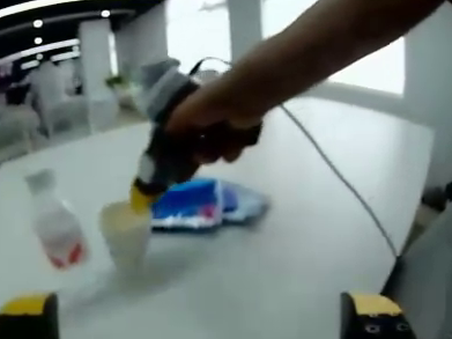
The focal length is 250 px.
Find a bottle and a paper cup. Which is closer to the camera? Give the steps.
Bottle: pixel (56, 223), depth: about 22.8 cm
Paper cup: pixel (125, 228), depth: about 29.7 cm
Depths: 22.8 < 29.7
Closer to the camera: bottle
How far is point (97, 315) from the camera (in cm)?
26.0
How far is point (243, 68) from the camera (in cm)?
19.9
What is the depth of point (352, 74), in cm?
191.3
